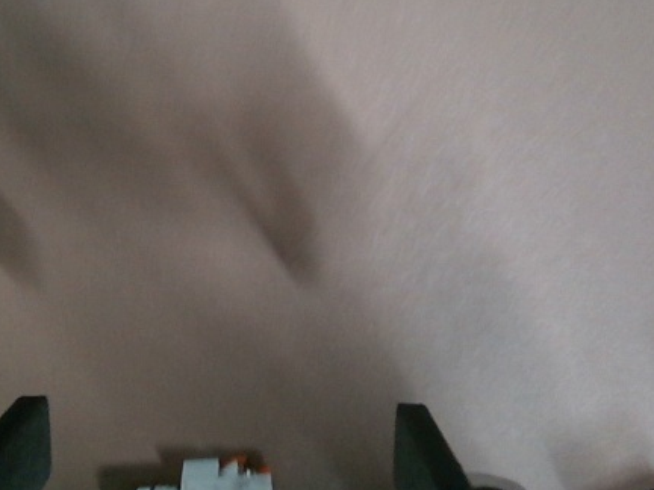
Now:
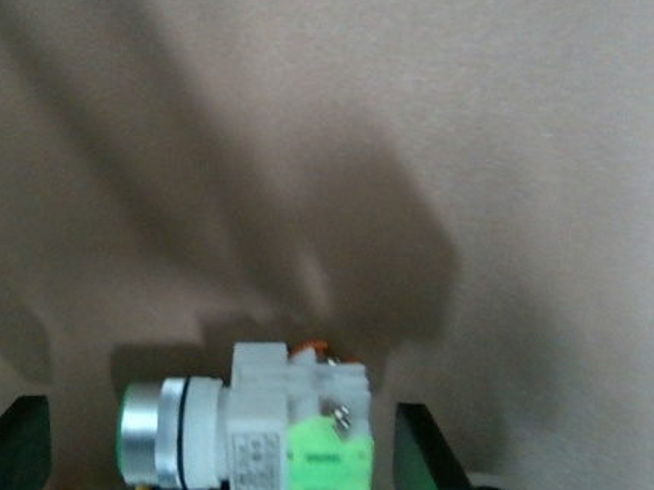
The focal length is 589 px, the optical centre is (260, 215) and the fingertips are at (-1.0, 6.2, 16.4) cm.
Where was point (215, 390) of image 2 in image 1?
out of view
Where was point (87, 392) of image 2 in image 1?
out of view
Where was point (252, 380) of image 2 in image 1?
out of view
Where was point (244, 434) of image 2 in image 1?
out of view
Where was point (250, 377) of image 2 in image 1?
[192, 488]
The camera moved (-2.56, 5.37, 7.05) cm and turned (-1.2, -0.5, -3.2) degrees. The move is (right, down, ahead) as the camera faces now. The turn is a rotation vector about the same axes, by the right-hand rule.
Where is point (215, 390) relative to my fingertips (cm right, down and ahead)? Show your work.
Same point in image 1: out of view, so can't triangulate
Depth ~ 14.5 cm
Right of the camera = (x - centre x) * depth / focal length = (215 - 260) * 14.5 / 589 = -1.1 cm
Down from the camera = (y - centre y) * depth / focal length = (390 - 215) * 14.5 / 589 = 4.3 cm
From the fingertips = (right, down, depth) - fingertips = (-1.1, 4.3, 14.5) - (-1.0, 6.2, 16.4) = (-0.1, -1.9, -1.9) cm
Between the fingers? no
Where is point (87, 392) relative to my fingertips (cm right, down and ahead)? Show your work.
Same point in image 1: out of view, so can't triangulate
Depth ~ 16.6 cm
Right of the camera = (x - centre x) * depth / focal length = (87 - 260) * 16.6 / 589 = -4.9 cm
Down from the camera = (y - centre y) * depth / focal length = (392 - 215) * 16.6 / 589 = 5.0 cm
From the fingertips = (right, down, depth) - fingertips = (-4.9, 5.0, 16.6) - (-1.0, 6.2, 16.4) = (-3.9, -1.2, 0.2) cm
Between the fingers? maybe
